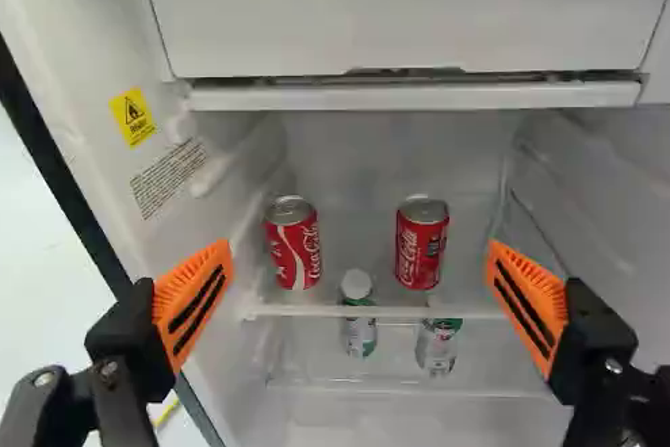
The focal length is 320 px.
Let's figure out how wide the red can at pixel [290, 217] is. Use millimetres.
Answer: Something like 53 millimetres.
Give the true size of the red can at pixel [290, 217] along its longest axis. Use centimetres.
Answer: Around 11.1 centimetres long.
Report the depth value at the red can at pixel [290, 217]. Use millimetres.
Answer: It's about 346 millimetres away.
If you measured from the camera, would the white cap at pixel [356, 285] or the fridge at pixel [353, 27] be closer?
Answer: The fridge is nearer.
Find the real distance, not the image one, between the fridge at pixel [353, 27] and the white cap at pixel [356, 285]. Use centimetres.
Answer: The distance is about 32.9 centimetres.
